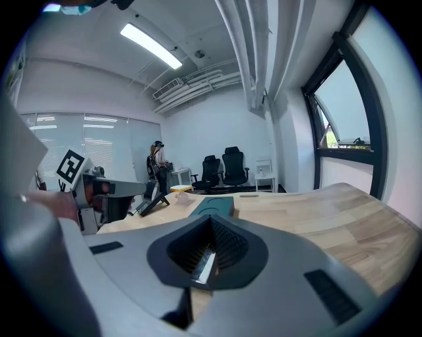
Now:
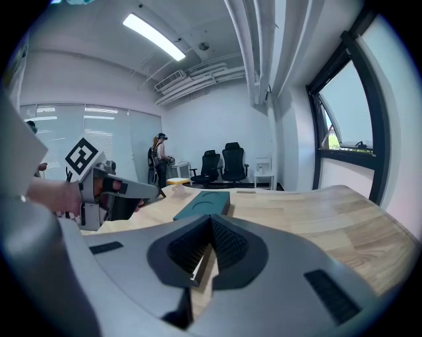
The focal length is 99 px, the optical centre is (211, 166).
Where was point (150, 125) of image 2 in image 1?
[149, 133]
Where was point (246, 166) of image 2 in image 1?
[247, 169]
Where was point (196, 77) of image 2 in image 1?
[193, 85]
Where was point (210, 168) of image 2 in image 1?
[211, 173]
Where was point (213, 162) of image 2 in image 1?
[214, 167]
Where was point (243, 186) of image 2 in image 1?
[245, 190]
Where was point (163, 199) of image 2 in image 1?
[167, 207]
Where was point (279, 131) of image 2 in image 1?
[277, 134]
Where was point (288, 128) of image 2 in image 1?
[286, 130]
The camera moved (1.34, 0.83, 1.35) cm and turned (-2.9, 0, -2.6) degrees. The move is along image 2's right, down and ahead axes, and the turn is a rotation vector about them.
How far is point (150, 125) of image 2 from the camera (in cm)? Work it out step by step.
In image 1: (149, 133)
Lens distortion: too large to triangulate
Depth by eye ≈ 264.8 cm
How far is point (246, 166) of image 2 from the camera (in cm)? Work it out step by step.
In image 1: (247, 169)
Lens distortion: small
Without the rotation = (247, 169) rotated by (2.9, 0, 2.6) degrees = (247, 166)
Parallax in x = 247 - 246 = 1 px, too small to triangulate
Depth by eye ≈ 204.2 cm
